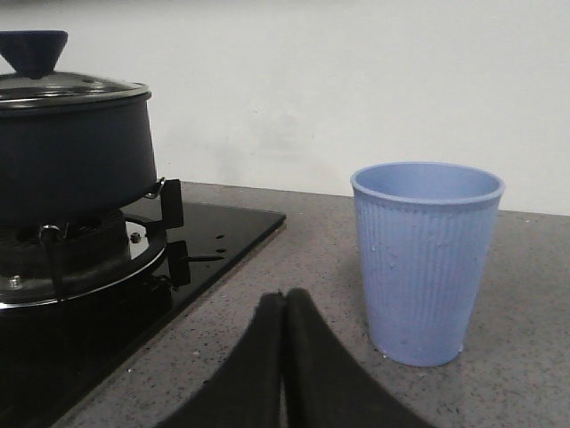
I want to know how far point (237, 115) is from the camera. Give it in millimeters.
603 mm

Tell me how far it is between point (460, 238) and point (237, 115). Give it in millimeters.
442 mm

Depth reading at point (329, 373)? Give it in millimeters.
75 mm

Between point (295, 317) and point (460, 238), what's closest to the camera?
point (295, 317)

